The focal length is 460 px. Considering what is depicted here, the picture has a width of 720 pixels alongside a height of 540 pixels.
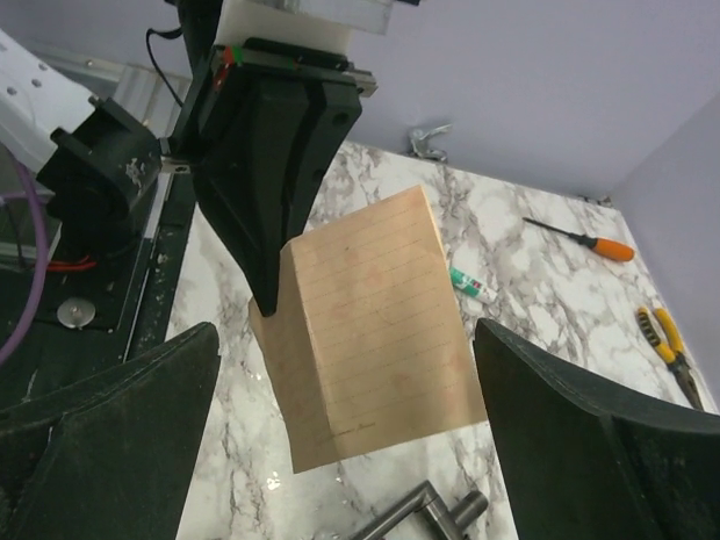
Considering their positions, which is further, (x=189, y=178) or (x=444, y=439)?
(x=189, y=178)

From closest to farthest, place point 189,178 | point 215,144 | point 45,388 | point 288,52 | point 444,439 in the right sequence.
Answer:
1. point 288,52
2. point 215,144
3. point 45,388
4. point 444,439
5. point 189,178

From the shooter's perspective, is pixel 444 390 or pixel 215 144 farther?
pixel 215 144

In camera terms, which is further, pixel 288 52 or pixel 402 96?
pixel 402 96

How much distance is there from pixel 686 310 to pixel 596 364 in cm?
22.2

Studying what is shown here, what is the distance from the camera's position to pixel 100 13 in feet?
1.832

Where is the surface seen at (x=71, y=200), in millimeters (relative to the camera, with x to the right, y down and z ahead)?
(-231, -56, 363)

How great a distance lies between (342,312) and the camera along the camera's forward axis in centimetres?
19.8

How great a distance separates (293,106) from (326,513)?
34.1 cm

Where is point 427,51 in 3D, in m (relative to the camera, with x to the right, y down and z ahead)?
(0.092, -0.297, 0.616)

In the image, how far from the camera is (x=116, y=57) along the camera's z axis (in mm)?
604

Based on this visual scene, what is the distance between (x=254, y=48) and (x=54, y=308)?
34.3cm

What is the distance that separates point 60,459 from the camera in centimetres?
7.3

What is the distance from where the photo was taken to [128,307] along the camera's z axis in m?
0.433

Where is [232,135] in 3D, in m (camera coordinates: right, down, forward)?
(-0.058, -0.061, 0.207)

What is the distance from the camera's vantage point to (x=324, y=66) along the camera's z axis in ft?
0.672

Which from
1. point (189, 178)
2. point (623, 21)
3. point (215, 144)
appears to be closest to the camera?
point (215, 144)

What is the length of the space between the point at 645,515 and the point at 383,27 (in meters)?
0.155

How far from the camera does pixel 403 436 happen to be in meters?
0.171

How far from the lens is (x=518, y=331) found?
0.575 metres

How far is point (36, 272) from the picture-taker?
13.06 inches

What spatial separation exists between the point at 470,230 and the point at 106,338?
0.474 meters

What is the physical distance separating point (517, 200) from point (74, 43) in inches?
26.15
